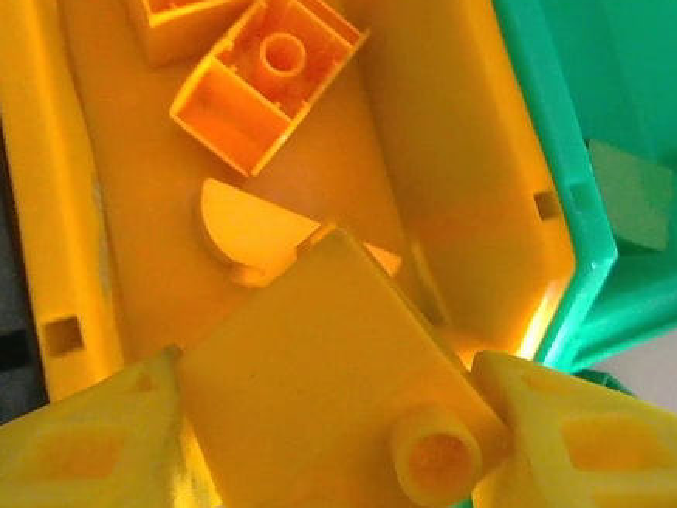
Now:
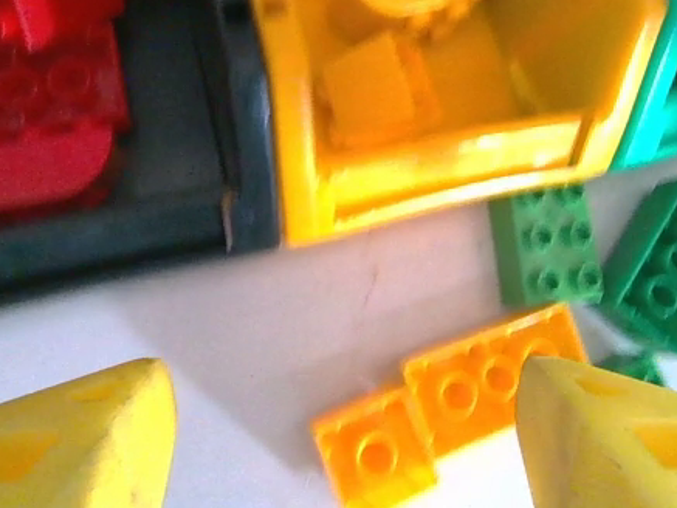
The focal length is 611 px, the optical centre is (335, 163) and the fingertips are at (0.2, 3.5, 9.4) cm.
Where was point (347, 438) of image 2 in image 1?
out of view
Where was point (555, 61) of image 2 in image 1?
[457, 269]
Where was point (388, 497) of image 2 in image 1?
out of view
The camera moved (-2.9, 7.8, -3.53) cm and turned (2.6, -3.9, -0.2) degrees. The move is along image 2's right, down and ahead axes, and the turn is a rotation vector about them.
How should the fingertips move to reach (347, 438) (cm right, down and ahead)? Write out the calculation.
Match in image 1: out of view, so can't triangulate
Estimated depth ~ 18.9 cm
Right of the camera = (x - centre x) * depth / focal length = (347 - 335) * 18.9 / 611 = 0.4 cm
Down from the camera = (y - centre y) * depth / focal length = (438 - 163) * 18.9 / 611 = 8.5 cm
Offset = (right, down, depth) - fingertips = (0.4, 8.5, 18.9) - (0.2, 3.5, 9.4) = (0.2, 5.0, 9.5) cm
Between the fingers? no
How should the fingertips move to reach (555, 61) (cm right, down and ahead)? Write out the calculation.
Match in image 1: (457, 269)
Lens distortion: small
With the camera's turn undone = (457, 269) rotated by (-2.6, 3.9, 0.2) degrees = (502, 300)
Disparity in y = 300 - 61 = 239 px
Pixels from centre = 300 - 163 = 137 px
Depth = (focal length * move down - pixels from centre * move ahead) / disparity = (611 * 7.8 - 137 * (-3.53)) / 239 = (4765.8 - (-483.61)) / 239 = 5249.41 / 239 = 22.0 cm
Right of the camera = (x - centre x) * depth / focal length = (555 - 335) * 22.0 / 611 = 7.9 cm
Down from the camera = (y - centre y) * depth / focal length = (61 - 163) * 22.0 / 611 = -3.7 cm
Offset = (right, down, depth) - fingertips = (7.9, -3.7, 22.0) - (0.2, 3.5, 9.4) = (7.7, -7.2, 12.6) cm
Between the fingers? no
